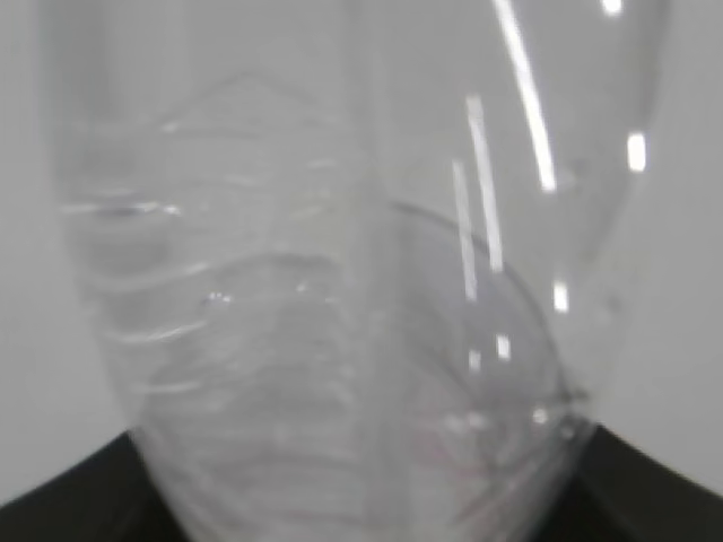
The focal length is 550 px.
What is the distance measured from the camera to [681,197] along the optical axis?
0.26 meters

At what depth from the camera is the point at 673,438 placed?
0.25 metres

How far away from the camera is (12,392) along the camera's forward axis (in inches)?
12.02

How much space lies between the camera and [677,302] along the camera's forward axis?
0.25 meters

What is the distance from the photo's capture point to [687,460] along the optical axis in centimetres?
24.6

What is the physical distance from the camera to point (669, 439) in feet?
0.81

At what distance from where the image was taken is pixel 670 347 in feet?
0.82

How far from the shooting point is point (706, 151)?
10.14 inches
